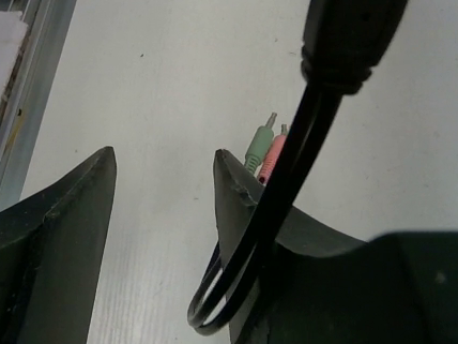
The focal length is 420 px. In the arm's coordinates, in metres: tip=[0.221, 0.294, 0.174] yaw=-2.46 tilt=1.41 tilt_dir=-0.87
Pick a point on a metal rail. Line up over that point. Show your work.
Metal rail: pixel (43, 32)
Spot straight below the gripper: (192, 252)
Gap right in the picture ≈ -0.141 m
Gap up in the picture ≈ 0.204 m
Picture right, in the arm's axes = (cos(yaw), sin(yaw)) = (cos(-2.46), sin(-2.46)) = (-0.777, -0.630)
Picture up, in the arm's axes = (-sin(yaw), cos(yaw)) = (0.630, -0.777)
Move = gap right × picture right + gap up × picture up = -0.141 × (-0.777, -0.630) + 0.204 × (0.630, -0.777) = (0.238, -0.070) m
Target = tip + move = (0.221, 0.294) + (0.238, -0.070) = (0.459, 0.224) m
Distance to move = √(0.238² + (-0.070)²) = 0.248 m
Lined up before the move (within 0.02 m)? 0.248 ≥ 0.02, so no
